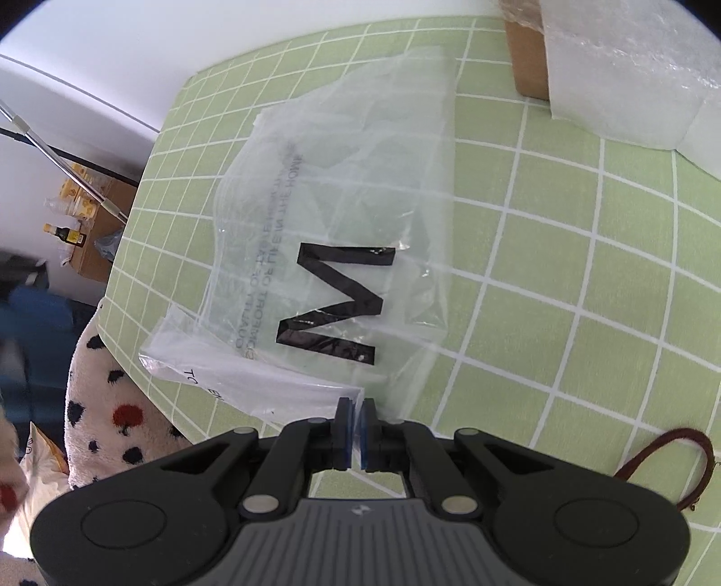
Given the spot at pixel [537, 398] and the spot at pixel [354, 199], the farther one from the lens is the spot at pixel [354, 199].
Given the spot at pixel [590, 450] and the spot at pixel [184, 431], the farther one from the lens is the spot at pixel [184, 431].
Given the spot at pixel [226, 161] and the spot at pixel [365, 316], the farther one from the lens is the spot at pixel [226, 161].
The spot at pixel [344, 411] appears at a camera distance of 4 inches.
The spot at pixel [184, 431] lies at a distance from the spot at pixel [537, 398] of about 12 inches.
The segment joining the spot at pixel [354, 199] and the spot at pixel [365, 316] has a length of 3 inches.
